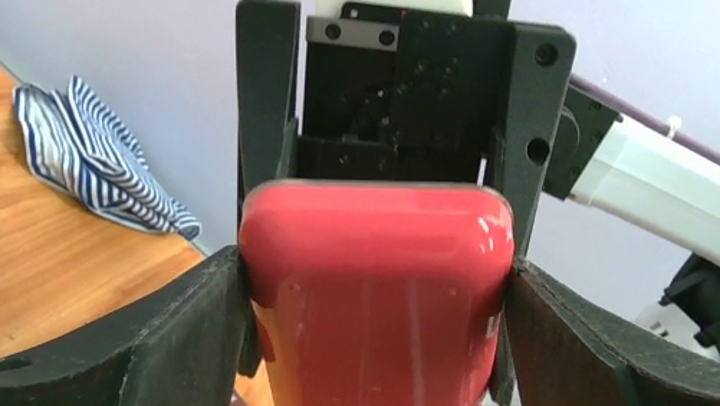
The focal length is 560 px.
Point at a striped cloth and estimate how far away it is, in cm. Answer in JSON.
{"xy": [84, 154], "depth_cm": 55.6}
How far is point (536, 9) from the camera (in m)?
0.657
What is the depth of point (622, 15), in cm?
64.9
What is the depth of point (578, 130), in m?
0.292
